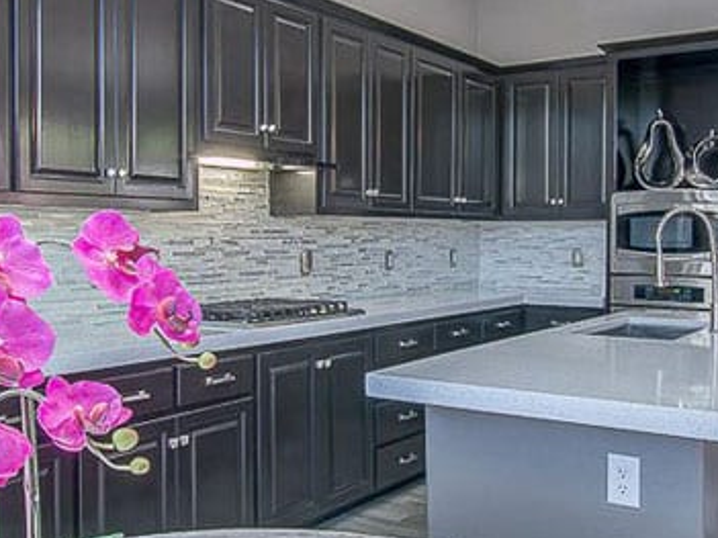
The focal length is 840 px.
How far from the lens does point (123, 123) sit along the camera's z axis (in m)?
2.97

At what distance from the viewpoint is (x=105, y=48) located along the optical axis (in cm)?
289

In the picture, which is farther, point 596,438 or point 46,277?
point 596,438

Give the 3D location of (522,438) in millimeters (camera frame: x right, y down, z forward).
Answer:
(393, 402, 2047)

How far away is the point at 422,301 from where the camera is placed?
15.5ft

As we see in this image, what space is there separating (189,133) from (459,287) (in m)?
2.91

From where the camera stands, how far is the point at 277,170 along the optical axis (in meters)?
4.11

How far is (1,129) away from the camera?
257 centimetres

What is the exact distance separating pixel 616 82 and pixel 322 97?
2.10 meters

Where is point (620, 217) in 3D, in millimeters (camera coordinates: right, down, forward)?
(1549, -314, 4956)

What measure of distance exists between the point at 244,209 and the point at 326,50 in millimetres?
859

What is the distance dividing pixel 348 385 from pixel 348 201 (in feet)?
3.09

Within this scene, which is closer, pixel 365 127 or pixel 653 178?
pixel 365 127

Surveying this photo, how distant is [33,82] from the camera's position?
2.65m

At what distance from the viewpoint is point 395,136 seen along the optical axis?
448cm

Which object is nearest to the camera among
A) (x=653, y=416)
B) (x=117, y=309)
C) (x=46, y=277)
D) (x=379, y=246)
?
(x=46, y=277)

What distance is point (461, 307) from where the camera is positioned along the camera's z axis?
4.55 m

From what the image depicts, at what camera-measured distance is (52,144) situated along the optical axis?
2.73m

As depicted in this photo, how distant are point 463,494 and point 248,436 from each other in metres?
1.24

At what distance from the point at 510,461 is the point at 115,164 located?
1.73 meters

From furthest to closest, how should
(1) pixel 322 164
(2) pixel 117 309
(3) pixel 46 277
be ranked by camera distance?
(1) pixel 322 164, (2) pixel 117 309, (3) pixel 46 277

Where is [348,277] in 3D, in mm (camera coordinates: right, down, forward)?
(-57, 35, 4759)

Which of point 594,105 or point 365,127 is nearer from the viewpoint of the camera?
point 365,127
